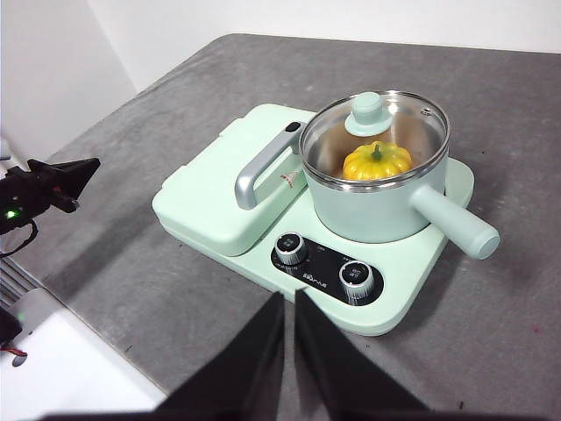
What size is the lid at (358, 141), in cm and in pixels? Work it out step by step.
Physical span ~ 15.2 cm
Edge pixels: (299, 146), (448, 135)
Span in the image = sqrt((448 - 299)**2 + (146 - 135)**2) = 149 px
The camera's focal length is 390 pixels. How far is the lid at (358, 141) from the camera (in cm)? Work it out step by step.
Depth = focal length * physical span / span in the image = 390 * 15.2 / 149 = 39.8 cm
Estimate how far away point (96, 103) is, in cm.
148.1
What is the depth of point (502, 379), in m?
0.361
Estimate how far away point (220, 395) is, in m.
0.070
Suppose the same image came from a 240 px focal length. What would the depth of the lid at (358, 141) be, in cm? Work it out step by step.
Depth = focal length * physical span / span in the image = 240 * 15.2 / 149 = 24.5 cm
